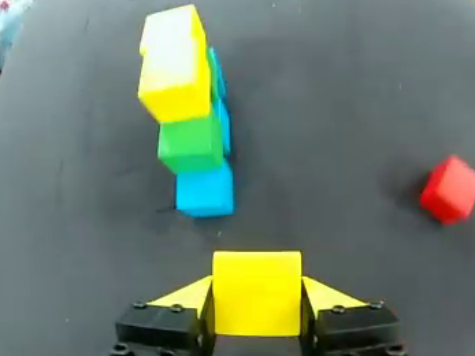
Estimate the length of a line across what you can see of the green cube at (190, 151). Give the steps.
True span ≈ 2.9 cm
Opposite edges: (187, 120), (192, 171)
Span in the image = √((192 - 187)² + (171 - 120)²) = 51 px
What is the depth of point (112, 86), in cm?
24.5
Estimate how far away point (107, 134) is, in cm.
22.8
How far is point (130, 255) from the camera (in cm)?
19.4
